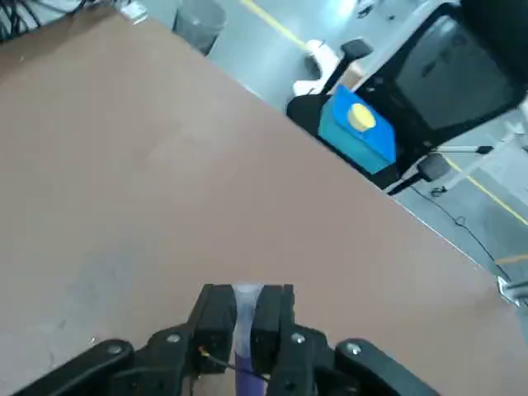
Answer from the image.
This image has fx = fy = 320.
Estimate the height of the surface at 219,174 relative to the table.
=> 0.0 centimetres
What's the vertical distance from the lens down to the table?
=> 43.7 centimetres
